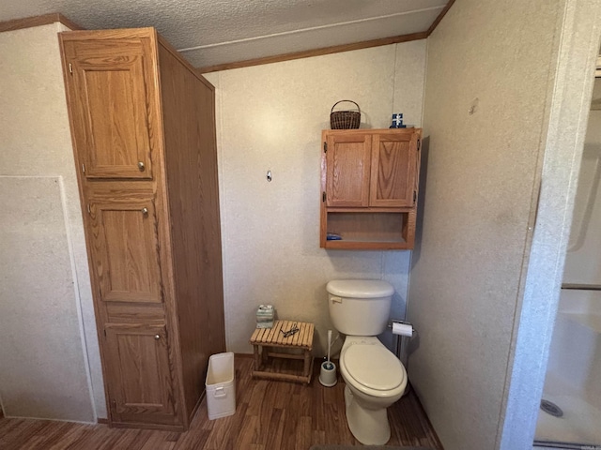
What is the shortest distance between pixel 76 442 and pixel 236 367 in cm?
95

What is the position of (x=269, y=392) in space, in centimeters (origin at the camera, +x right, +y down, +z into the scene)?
(-23, 120, 168)

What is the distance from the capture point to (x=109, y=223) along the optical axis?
47.6 inches

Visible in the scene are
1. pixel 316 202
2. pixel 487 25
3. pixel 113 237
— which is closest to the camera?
pixel 487 25

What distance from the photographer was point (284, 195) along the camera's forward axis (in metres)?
1.79

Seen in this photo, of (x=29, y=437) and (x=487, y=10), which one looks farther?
(x=29, y=437)

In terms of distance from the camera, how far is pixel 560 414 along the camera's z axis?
49.6 inches

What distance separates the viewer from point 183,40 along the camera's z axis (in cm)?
139

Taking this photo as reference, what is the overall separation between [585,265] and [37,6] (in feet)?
10.7

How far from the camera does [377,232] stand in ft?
5.74

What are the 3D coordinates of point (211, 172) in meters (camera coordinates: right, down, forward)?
(-0.65, -0.38, 1.70)

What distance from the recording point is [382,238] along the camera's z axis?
173 centimetres

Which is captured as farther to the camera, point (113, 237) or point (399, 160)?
point (399, 160)

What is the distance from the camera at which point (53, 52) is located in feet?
3.62

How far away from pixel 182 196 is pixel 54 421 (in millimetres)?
1621

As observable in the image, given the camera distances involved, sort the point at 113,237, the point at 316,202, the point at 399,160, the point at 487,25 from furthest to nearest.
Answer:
the point at 316,202, the point at 399,160, the point at 113,237, the point at 487,25

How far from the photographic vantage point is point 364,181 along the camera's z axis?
4.84 ft

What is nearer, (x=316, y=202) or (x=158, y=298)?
(x=158, y=298)

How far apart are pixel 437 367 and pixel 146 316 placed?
1675 mm

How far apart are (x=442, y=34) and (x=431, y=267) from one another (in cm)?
138

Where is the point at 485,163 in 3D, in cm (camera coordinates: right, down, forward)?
(79, -26, 100)

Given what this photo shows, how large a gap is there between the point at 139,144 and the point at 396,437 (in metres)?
2.14

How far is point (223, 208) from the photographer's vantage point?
1.84 metres
